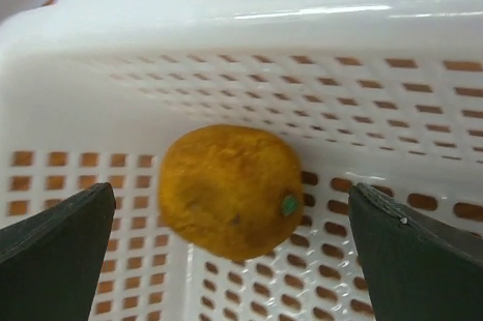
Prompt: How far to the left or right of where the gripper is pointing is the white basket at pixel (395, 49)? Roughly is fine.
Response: 1 inch to the right

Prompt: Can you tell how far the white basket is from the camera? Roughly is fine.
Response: 3 inches

